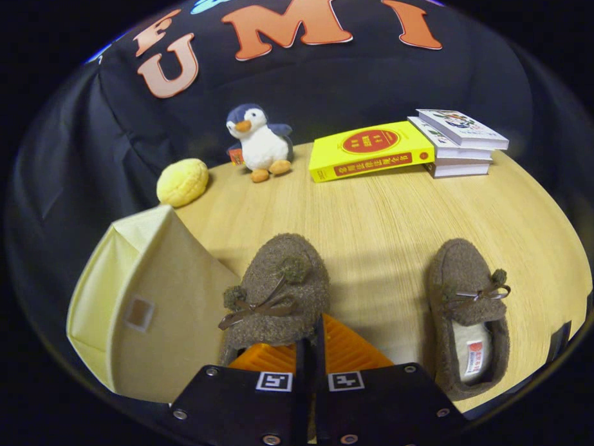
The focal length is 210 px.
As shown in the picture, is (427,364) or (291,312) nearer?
(291,312)

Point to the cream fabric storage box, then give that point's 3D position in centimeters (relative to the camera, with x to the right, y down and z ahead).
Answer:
(152, 306), at (-13.9, 8.7, 15.0)

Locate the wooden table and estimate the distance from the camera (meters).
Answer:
(383, 216), 0.331 meters

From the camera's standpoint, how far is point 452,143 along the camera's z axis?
0.329 meters

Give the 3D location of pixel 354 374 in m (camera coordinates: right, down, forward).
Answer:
(0.021, 0.068, 0.060)

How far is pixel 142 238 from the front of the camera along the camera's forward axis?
0.845ft

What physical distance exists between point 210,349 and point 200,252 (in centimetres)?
14.7

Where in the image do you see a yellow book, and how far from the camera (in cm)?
[369, 151], 39.5 cm

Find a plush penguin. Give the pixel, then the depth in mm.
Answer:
(259, 142), 469 mm

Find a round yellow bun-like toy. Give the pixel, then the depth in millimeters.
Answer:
(182, 182), 504 millimeters

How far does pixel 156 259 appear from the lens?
0.169 meters

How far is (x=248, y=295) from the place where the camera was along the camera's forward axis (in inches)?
5.20

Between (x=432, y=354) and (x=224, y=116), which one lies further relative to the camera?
(x=224, y=116)

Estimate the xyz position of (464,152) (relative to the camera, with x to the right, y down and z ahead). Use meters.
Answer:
(0.340, -0.175, 0.312)

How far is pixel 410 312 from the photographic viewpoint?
0.688 feet

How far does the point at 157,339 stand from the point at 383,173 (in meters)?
0.488

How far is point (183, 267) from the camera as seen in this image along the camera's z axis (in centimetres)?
20.5

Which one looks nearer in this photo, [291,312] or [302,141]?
[291,312]

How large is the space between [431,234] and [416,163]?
0.182 metres

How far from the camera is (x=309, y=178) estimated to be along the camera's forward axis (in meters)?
0.471

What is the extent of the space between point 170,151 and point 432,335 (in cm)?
112.7

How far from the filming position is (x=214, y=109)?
2.042 ft

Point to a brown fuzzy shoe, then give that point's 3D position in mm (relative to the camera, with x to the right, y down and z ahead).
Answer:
(277,291), at (-13, 51, 130)
